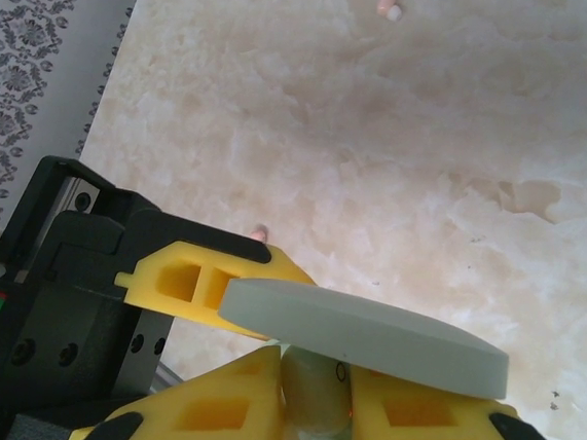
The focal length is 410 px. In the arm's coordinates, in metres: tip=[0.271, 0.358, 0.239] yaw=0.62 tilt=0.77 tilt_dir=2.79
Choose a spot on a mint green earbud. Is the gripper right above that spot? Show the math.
Mint green earbud: at (316, 393)
Where the gripper would land: (467, 311)
Gap right in the image ≈ 0.006 m (measured parallel to the ground, though from here the point appears left of the landing spot)
Gap up in the image ≈ -0.002 m
Image right, in the arm's axes = (cos(yaw), sin(yaw)) = (cos(0.62), sin(0.62)) = (0.814, 0.581)
Image up, in the arm's axes = (-sin(yaw), cos(yaw)) = (-0.581, 0.814)
Move = gap right × image right + gap up × image up = 0.006 × (0.814, 0.581) + (-0.002) × (-0.581, 0.814) = (0.006, 0.002) m
New position = tip + move = (0.271, 0.358) + (0.006, 0.002) = (0.277, 0.360) m
Distance to move = √(0.006² + 0.002²) = 0.006 m
Lined up (within 0.02 m)? 0.006 < 0.02, so yes
